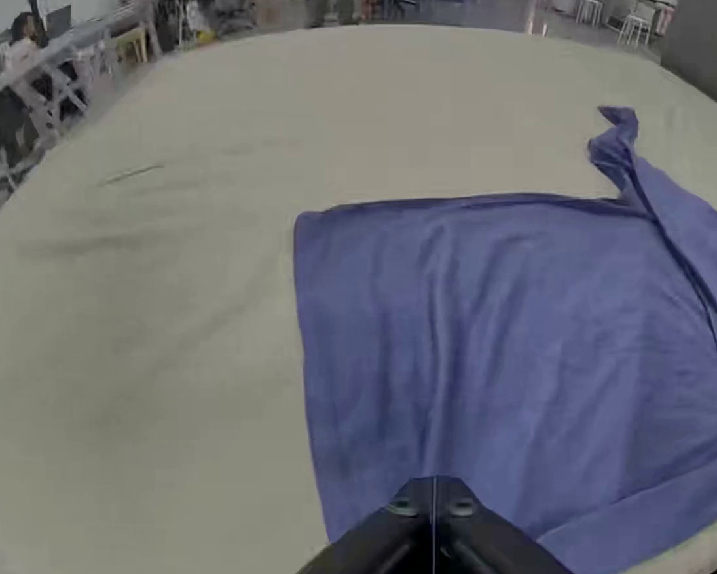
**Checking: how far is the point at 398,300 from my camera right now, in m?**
It's roughly 0.309 m from the lens.

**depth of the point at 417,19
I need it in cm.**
About 363.4 cm.

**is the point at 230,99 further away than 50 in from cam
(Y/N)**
N.

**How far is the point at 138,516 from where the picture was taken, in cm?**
Roughly 21.3 cm from the viewpoint.

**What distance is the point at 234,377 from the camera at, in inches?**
Close to 11.1 in.

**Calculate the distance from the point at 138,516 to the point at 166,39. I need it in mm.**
Best guess: 5441 mm.

